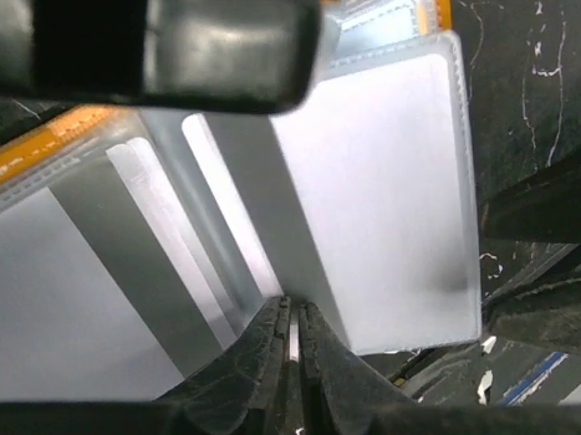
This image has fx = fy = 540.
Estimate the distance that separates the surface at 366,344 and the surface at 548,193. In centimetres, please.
~6.5 cm
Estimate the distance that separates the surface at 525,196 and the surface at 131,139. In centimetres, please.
~9.4 cm
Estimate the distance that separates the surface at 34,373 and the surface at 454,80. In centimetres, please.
~10.7 cm
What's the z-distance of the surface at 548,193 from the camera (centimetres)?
~12.9 cm
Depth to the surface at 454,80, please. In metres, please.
~0.103 m
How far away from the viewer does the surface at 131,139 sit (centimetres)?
~11.2 cm
